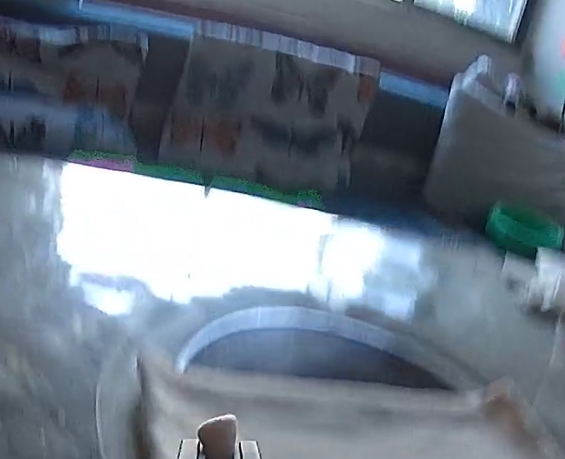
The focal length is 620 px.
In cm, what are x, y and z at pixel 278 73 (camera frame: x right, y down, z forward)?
(-0.6, -48.4, 188.6)

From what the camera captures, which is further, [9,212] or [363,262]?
[363,262]

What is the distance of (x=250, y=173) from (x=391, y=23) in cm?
125.7

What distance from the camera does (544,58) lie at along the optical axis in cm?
273.8

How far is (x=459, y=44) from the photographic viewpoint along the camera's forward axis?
2789mm

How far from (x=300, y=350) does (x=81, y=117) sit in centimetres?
142.1

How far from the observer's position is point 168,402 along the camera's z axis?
0.327 meters

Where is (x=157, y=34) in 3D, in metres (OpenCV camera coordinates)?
(-0.370, -0.609, 1.826)

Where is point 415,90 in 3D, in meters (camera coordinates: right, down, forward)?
(0.475, -0.499, 2.140)

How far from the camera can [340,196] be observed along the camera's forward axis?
6.410 ft

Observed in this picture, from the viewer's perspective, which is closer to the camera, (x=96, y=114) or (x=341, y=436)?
(x=341, y=436)

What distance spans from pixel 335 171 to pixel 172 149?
520 mm

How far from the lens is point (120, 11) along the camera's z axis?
76.00 inches

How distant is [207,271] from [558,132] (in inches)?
95.61

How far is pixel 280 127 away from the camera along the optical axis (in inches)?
75.09

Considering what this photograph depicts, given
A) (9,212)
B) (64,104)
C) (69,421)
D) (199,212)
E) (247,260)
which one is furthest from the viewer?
(64,104)

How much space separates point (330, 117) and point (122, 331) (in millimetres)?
1642

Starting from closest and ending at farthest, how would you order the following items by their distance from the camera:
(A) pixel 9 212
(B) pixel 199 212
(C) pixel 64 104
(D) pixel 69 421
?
(D) pixel 69 421
(A) pixel 9 212
(B) pixel 199 212
(C) pixel 64 104

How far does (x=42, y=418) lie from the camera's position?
29.2 cm

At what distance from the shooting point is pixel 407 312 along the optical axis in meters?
0.549

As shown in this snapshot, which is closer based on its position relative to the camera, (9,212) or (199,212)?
(9,212)

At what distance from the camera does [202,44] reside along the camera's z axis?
183.8 centimetres

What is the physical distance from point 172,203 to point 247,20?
203.8 centimetres
